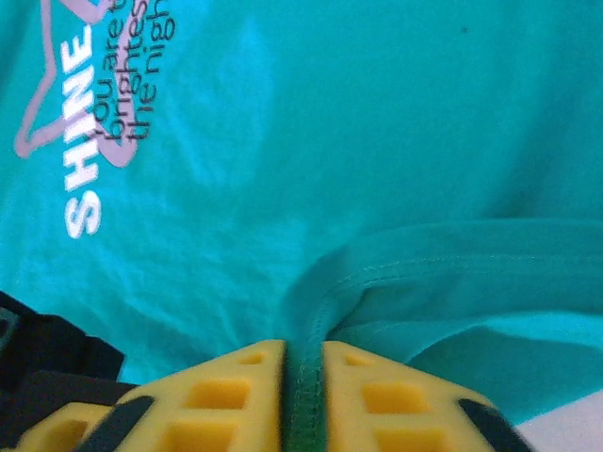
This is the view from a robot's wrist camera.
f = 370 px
**Question:** Which one is more in the foreground, the spot at (82, 248) or the spot at (579, 327)? Format: JSON
**Answer:** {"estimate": "spot at (579, 327)"}

**Question:** Estimate the distance between the camera and the spot at (73, 411). Use centimeters. A rough figure will do. Format: JSON
**Answer:** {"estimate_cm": 10}

**Question:** How far is the spot at (579, 327) located from the spot at (564, 255) in centimeters? A rough figure will do. Format: JSON
**Answer:** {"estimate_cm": 2}

**Question:** Distance from camera to the spot at (564, 255): does it exceed 5 centimeters? Format: JSON
**Answer:** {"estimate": true}

**Question:** Is the spot at (194, 121) or is the spot at (123, 28) the farther one from the camera? Format: JSON
**Answer:** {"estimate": "spot at (123, 28)"}

**Question:** Give me the range from the camera to the spot at (148, 186). Use centimeters. A rough figure will do. Format: JSON
**Answer:** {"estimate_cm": 21}

**Question:** The spot at (73, 411) is how far from the spot at (123, 28) in centimeters? A rough figure will do. Format: JSON
**Answer:** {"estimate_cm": 22}

**Question:** How far do you reckon the spot at (194, 121) is from the spot at (82, 248) in centimeters? A rough figure will do. Format: JSON
**Answer:** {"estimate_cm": 11}

